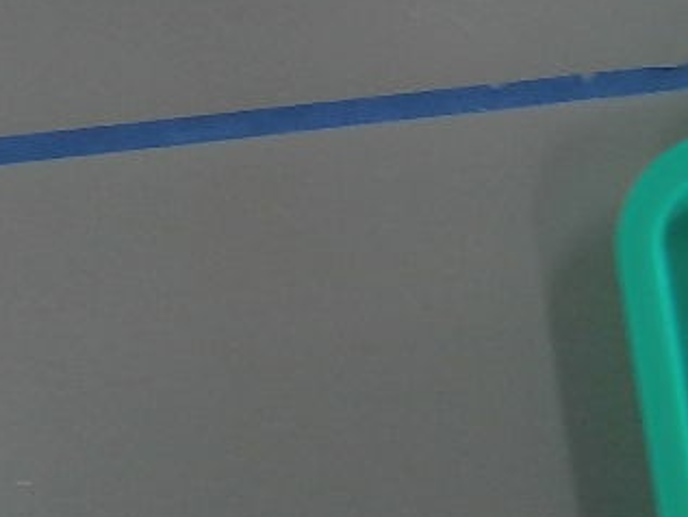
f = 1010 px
Tell me how far into the scene the spot at pixel (537, 361) sits, measured from the camera. Report lengths in cm. Return JSON.
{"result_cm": 33.9}
From the camera, how far is the spot at pixel (541, 77) (cm)? Return JSON.
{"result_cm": 33.4}
what depth is the spot at pixel (534, 268) at
Report lengths in cm. Return JSON.
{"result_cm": 33.7}
How far away does the spot at pixel (196, 57) sit from the point where this was shot (cm)? Return JSON.
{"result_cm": 32.8}
